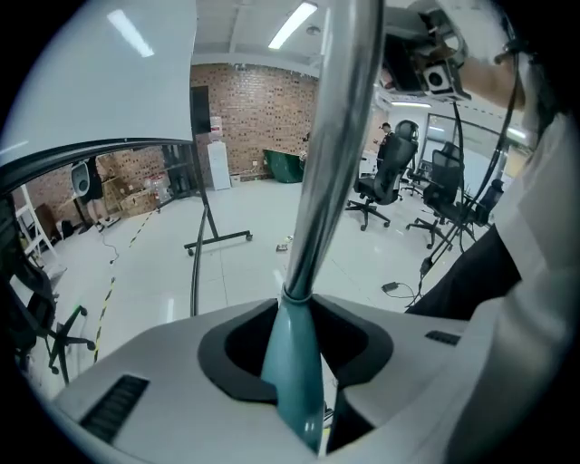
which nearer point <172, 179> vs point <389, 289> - Point <389, 289>
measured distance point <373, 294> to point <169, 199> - 277.5 cm
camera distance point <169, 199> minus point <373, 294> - 94.5 cm
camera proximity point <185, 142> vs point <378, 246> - Point <185, 142>
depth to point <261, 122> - 223.9 cm
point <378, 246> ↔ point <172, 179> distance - 296.4 cm
